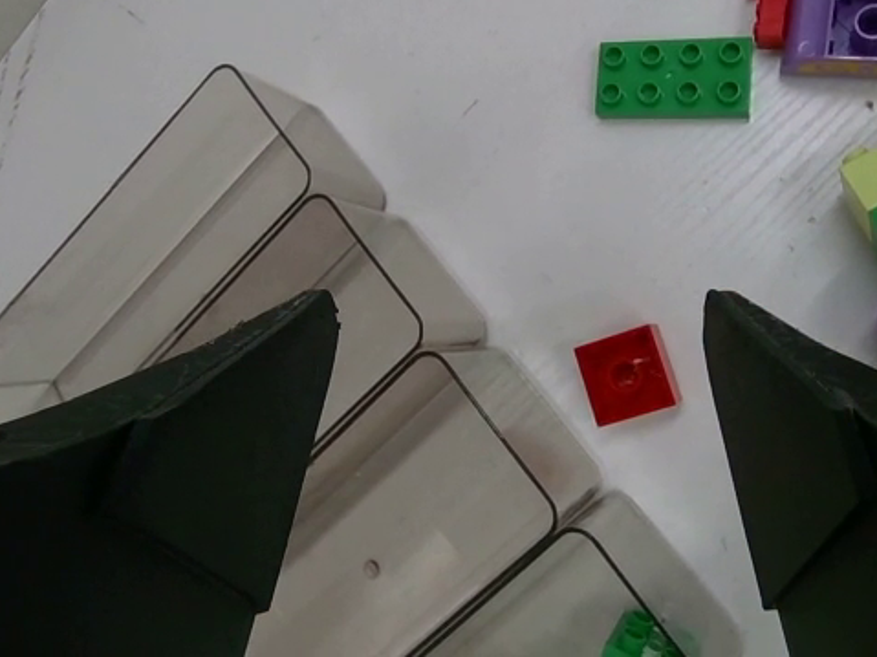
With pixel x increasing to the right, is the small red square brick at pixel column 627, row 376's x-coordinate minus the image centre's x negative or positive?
Positive.
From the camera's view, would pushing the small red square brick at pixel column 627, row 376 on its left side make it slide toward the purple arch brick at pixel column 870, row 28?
Yes.
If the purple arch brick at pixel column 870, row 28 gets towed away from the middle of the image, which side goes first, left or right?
Right.
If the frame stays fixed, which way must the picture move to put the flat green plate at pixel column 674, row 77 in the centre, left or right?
Left.
